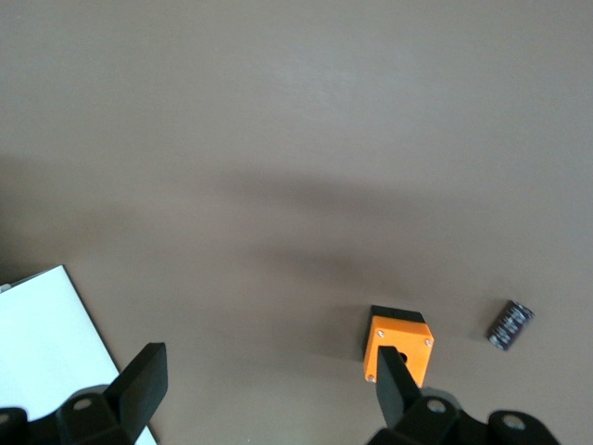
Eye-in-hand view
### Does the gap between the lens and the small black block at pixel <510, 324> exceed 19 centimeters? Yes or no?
Yes

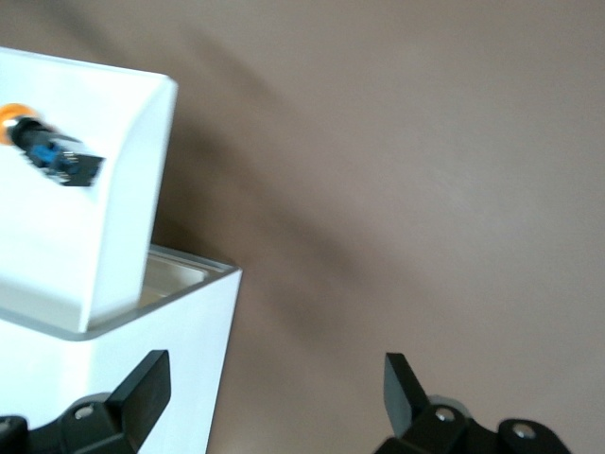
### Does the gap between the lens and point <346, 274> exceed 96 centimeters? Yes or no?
No

